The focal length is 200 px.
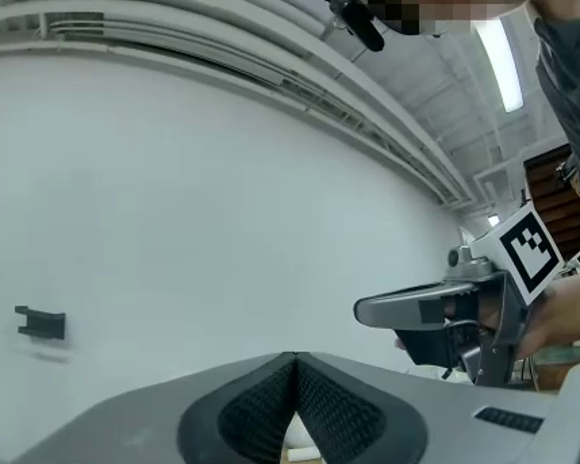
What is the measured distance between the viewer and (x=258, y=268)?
0.904 meters

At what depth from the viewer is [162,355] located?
587 mm

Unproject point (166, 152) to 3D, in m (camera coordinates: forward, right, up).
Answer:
(0.848, -0.566, 0.382)

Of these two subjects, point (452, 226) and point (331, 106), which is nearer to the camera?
point (331, 106)

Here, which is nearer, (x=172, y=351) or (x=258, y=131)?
(x=172, y=351)

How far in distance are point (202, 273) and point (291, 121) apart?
3.940 ft

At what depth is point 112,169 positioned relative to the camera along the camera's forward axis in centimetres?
69.2

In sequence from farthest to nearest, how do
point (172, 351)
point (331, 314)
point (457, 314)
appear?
point (331, 314) → point (172, 351) → point (457, 314)

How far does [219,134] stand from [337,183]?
2.705 feet

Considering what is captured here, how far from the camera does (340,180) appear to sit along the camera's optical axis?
1.444 metres

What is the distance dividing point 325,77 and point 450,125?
1.601 m

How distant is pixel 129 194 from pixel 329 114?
1.508 meters

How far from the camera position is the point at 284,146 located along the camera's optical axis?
1.259 meters

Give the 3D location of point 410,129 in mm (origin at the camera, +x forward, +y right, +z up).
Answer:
(1521, 1008, 891)

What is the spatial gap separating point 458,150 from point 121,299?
10.787ft

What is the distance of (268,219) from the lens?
101.8cm

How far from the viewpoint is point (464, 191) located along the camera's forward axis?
2.365 metres

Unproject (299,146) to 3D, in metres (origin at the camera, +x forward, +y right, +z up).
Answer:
(1.337, 0.063, 0.574)

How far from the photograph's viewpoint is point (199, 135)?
3.164ft

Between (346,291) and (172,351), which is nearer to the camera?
(172,351)

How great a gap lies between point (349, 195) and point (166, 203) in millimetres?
1159

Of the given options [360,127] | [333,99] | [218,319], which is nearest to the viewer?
[218,319]

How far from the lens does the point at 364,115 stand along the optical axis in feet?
5.084
